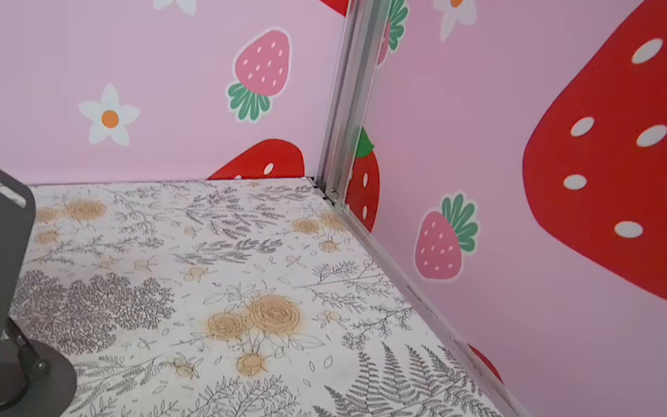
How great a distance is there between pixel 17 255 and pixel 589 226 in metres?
0.34

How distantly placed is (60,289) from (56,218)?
10.6cm

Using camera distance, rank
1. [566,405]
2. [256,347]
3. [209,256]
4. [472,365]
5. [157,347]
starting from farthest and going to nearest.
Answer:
[472,365] → [209,256] → [566,405] → [256,347] → [157,347]

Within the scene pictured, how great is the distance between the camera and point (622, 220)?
323 millimetres

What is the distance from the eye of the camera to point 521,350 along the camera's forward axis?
38.6 centimetres

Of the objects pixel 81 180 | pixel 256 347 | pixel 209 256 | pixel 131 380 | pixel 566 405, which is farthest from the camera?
pixel 81 180

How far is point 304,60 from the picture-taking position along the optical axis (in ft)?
1.84

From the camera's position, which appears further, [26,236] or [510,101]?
[510,101]

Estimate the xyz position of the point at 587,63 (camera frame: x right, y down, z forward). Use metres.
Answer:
(0.153, -0.082, 0.346)

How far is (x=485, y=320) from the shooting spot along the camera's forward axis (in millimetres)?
420

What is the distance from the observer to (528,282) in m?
0.38

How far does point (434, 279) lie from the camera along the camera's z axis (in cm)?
47.7

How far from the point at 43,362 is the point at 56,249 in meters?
0.14

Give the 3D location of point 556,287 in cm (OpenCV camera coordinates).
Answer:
(15.1, 5.5, 36.1)

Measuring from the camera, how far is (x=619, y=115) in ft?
1.07

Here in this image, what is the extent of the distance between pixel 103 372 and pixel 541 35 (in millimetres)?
369

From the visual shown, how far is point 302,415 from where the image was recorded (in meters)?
0.27

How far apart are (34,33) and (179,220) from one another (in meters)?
0.22

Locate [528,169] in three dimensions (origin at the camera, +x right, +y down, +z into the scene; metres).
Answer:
(0.136, -0.023, 0.382)

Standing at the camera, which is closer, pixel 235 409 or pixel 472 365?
pixel 235 409

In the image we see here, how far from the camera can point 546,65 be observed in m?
0.37

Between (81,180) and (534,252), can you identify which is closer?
(534,252)

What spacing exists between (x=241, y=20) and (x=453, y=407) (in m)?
0.41
